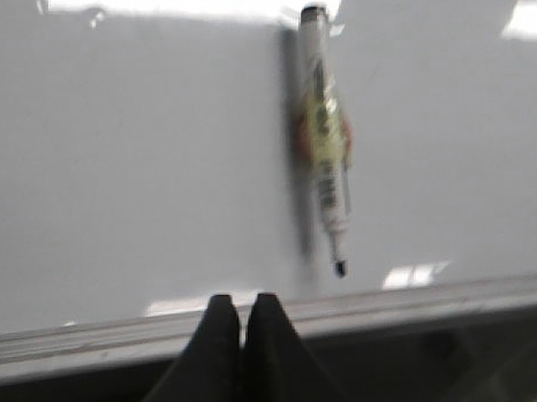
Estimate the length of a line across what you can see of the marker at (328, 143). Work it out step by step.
Real size ≈ 13.7 cm
Edge pixels: (309, 6), (346, 268)
Apparent size = √((346 − 309)² + (268 − 6)²) = 265 px
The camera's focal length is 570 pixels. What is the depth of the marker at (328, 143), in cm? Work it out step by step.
Distance = focal length × real size / apparent size = 570 × 13.7 / 265 = 29.5 cm
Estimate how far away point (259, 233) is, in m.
0.281
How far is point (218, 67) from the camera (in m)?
0.278
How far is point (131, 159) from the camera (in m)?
0.259
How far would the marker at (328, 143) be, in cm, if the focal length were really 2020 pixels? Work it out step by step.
Distance = focal length × real size / apparent size = 2020 × 13.7 / 265 = 104.4 cm
